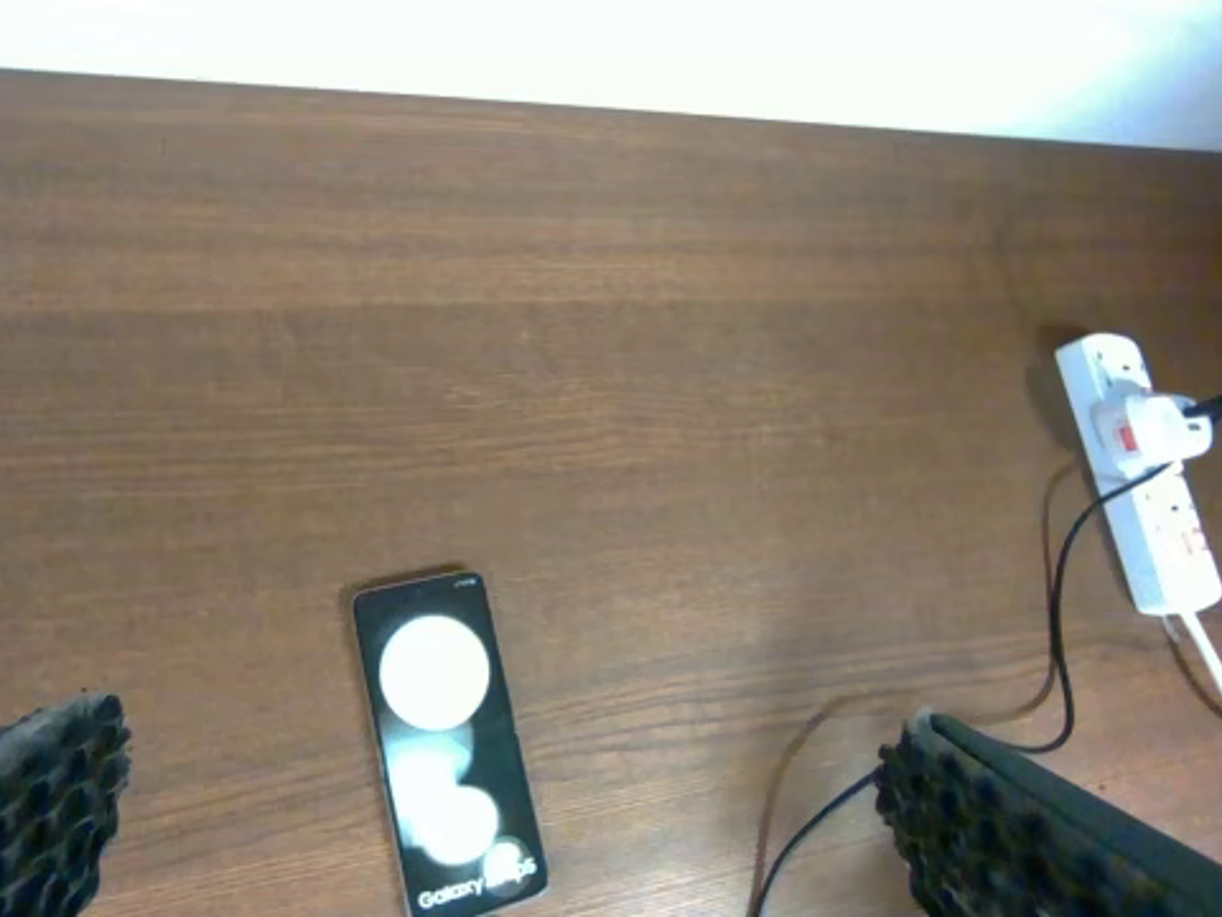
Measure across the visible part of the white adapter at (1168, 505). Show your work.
Real size ~ 20.5 cm
Edges: (1116, 337), (1201, 610)
Size in pixels = sqrt((1201 - 1116)**2 + (610 - 337)**2) = 286 px
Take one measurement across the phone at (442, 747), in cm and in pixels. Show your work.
Real size ~ 6.8 cm
Edges: (381, 760), (513, 734)
Size in pixels = sqrt((513 - 381)**2 + (760 - 734)**2) = 135 px
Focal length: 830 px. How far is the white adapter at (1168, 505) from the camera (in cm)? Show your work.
Distance = focal length * real size / size in pixels = 830 * 20.5 / 286 = 59.5 cm
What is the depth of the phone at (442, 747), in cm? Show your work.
Distance = focal length * real size / size in pixels = 830 * 6.8 / 135 = 41.8 cm
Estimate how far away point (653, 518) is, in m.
0.493
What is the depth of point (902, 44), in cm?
55.5
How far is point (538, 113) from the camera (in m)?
0.554
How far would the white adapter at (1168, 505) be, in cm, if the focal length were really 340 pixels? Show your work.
Distance = focal length * real size / size in pixels = 340 * 20.5 / 286 = 24.4 cm
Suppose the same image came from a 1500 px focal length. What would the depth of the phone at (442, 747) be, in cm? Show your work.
Distance = focal length * real size / size in pixels = 1500 * 6.8 / 135 = 75.6 cm
